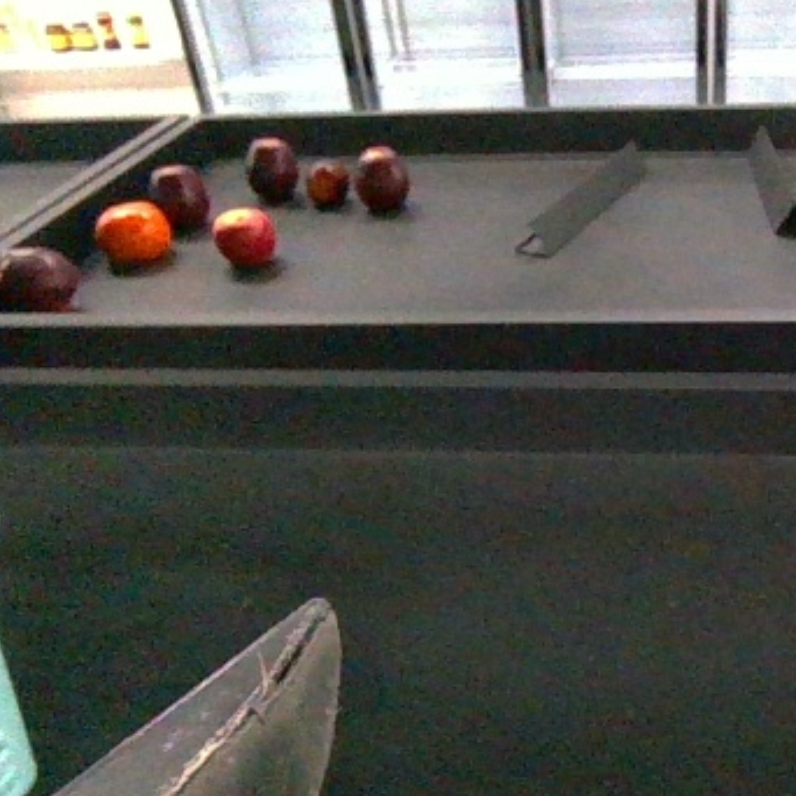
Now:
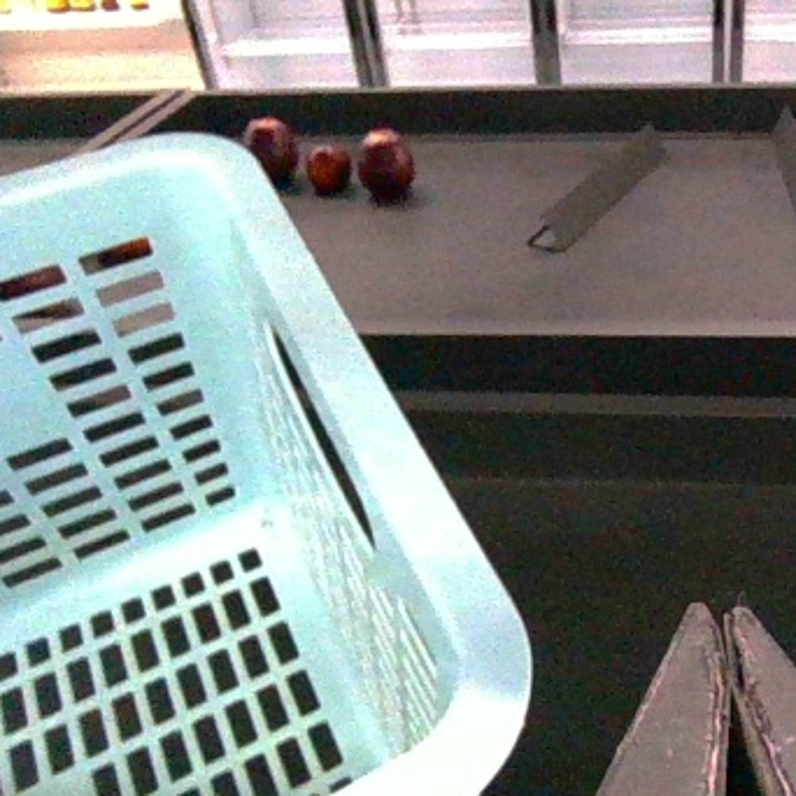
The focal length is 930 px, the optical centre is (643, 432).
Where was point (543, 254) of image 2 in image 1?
[530, 259]
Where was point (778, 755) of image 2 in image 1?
on the gripper
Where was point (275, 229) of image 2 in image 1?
moved
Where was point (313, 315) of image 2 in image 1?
moved
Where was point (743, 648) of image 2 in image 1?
on the gripper
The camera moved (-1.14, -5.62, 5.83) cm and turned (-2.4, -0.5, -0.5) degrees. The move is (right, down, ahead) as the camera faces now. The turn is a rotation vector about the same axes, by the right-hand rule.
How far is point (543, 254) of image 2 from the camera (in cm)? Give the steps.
In image 1: (530, 259)
Lens distortion: small
Without the rotation = (530, 259) rotated by (2.4, 0.5, 0.5) degrees = (539, 218)
Parallax in y = 218 − 254 = -36 px
Pixels from centre = 218 − 432 = -214 px
Depth = (focal length × move down − pixels from centre × move ahead) / parallax = (930 × (-5.62) − (-214) × 5.83) / (-36) = (-5226.6 − (-1247.62)) / (-36) = -3978.98 / (-36) = 110.5 cm
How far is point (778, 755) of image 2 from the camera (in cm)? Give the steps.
In image 1: it moves with the camera, so can't triangulate
Estimated depth ≈ 7.5 cm
